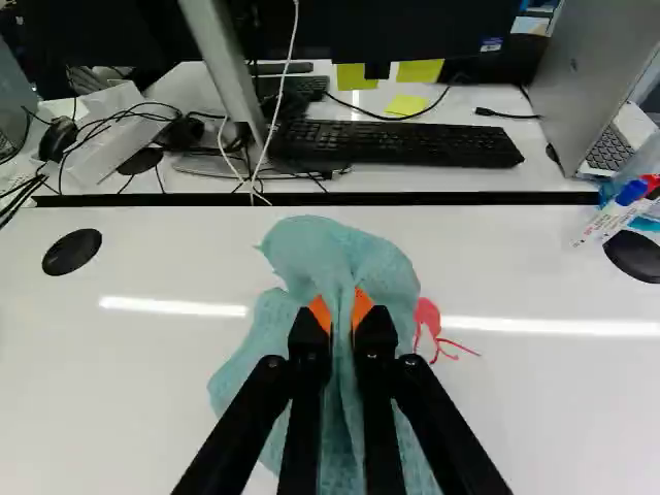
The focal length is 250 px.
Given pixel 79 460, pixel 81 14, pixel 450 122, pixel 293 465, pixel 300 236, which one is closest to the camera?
pixel 293 465

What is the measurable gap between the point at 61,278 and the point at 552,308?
66.2 centimetres

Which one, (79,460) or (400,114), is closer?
(79,460)

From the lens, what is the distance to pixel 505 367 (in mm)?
259

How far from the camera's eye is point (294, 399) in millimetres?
106

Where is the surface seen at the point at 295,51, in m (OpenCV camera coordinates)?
(-0.068, -0.320, 0.376)

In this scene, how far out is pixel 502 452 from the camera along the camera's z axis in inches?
8.64

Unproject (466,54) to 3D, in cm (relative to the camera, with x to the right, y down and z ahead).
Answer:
(19.8, -31.8, 37.6)

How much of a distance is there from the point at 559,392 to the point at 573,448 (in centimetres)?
4.8

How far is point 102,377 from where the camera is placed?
26.9cm

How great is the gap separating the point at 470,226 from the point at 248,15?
0.45 meters

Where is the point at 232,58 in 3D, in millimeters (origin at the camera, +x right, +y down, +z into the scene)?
(-140, -261, 317)

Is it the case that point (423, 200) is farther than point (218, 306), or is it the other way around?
point (423, 200)

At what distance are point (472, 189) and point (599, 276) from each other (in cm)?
20.4

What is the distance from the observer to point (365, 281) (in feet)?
0.61

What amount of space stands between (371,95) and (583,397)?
66.8cm

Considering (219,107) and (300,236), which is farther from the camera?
(219,107)

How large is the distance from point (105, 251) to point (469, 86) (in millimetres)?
839

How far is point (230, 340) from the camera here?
286 mm

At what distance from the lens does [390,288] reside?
187 millimetres

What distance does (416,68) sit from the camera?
1.392 ft

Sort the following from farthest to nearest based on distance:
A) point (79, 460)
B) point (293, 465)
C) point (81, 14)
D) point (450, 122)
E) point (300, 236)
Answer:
point (450, 122) → point (81, 14) → point (79, 460) → point (300, 236) → point (293, 465)

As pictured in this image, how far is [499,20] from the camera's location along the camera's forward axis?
0.34 metres
